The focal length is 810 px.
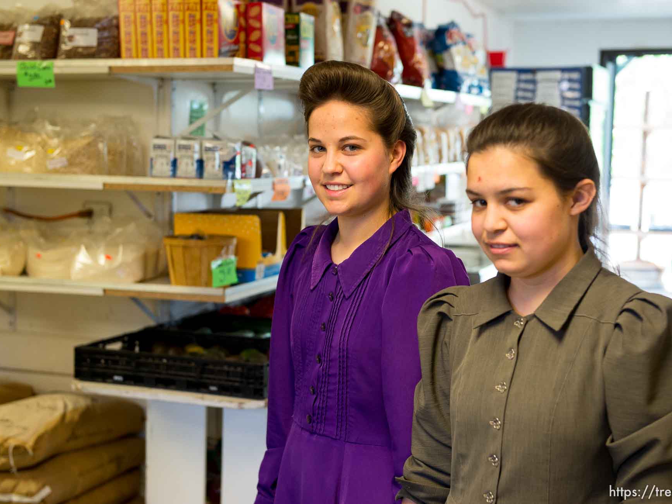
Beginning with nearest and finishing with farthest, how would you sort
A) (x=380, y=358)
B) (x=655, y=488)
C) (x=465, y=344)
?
(x=655, y=488), (x=465, y=344), (x=380, y=358)

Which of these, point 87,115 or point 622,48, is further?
point 622,48

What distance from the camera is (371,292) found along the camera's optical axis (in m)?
1.59

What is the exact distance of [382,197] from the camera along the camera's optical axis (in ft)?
5.44

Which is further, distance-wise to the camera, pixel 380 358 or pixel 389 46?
pixel 389 46

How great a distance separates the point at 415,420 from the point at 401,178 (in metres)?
0.56

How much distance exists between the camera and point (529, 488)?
117 centimetres

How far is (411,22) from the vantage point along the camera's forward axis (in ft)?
13.4

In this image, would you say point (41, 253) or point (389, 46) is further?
point (389, 46)

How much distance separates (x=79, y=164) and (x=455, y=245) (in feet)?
10.1

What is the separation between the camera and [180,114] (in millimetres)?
3140

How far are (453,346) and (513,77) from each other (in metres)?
5.14

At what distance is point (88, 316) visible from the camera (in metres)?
3.40

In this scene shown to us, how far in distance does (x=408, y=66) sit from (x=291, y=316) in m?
2.54

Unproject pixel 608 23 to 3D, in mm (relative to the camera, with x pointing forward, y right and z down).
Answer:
(7712, 2618, -2191)

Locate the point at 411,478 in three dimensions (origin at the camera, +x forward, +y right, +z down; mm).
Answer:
(1354, 127, 381)

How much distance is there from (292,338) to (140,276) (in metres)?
1.36

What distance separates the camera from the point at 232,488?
2808 mm

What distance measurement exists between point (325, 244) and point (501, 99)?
466 centimetres

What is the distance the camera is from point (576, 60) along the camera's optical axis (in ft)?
25.6

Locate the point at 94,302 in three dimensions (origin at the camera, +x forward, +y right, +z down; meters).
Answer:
(3.39, -1.01, 0.21)

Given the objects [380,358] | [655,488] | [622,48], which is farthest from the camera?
[622,48]

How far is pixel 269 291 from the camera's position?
364 centimetres
